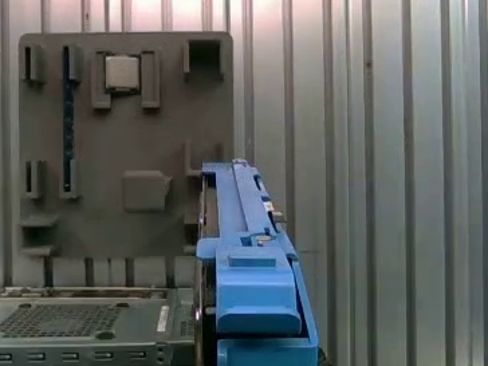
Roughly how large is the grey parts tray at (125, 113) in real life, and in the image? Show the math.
True size ~ 21.7 cm
Edge pixels: (125, 34), (127, 257)
Size in pixels = sqrt((127 - 125)**2 + (257 - 34)**2) = 223 px
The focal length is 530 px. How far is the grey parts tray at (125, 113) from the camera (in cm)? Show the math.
Depth = focal length * true size / size in pixels = 530 * 21.7 / 223 = 51.6 cm
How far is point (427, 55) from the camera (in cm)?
53.4
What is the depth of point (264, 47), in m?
0.531
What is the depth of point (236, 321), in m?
0.110
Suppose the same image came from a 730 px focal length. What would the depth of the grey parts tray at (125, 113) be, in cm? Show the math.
Depth = focal length * true size / size in pixels = 730 * 21.7 / 223 = 71.0 cm
